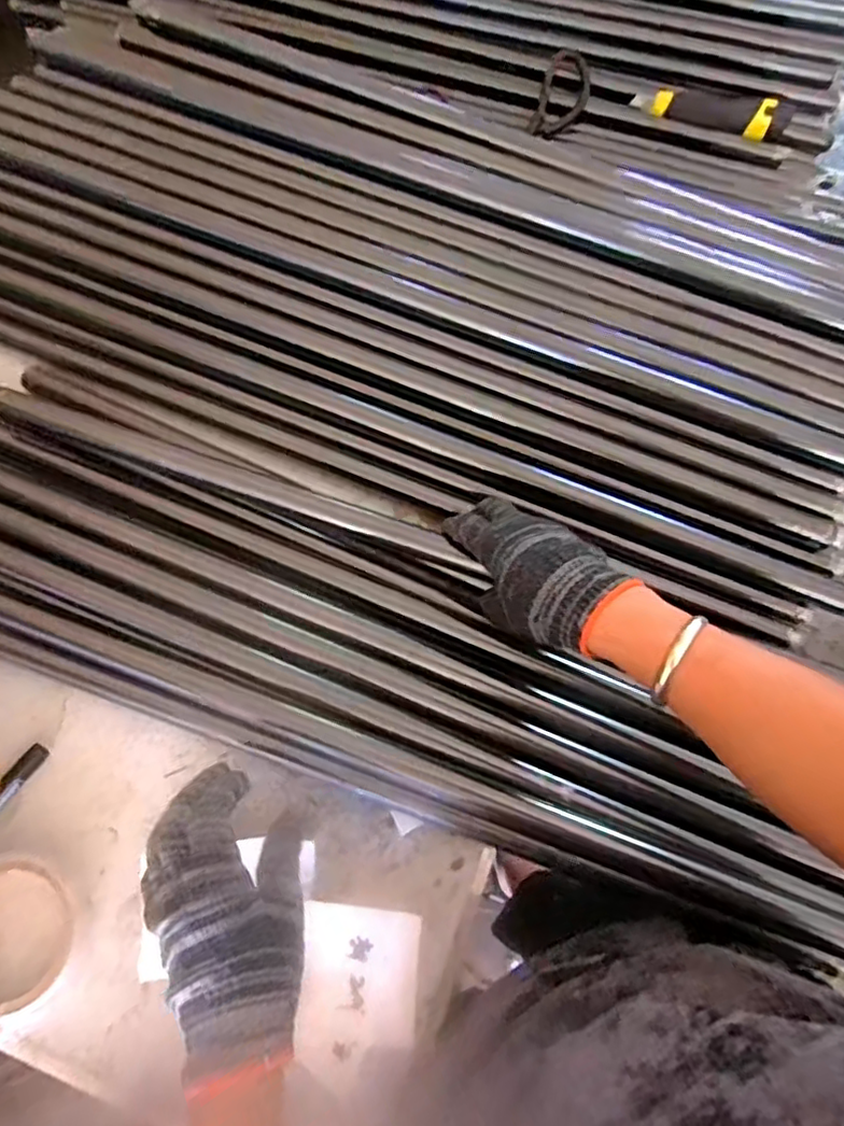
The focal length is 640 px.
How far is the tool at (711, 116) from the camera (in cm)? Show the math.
Opposite edges: (629, 103), (791, 120)
True size across the view ≈ 17.0 cm
Apparent size = √((791 - 629)² + (120 - 103)²) = 163 px
Distance = focal length × true size / apparent size = 640 × 17.0 / 163 = 66.7 cm
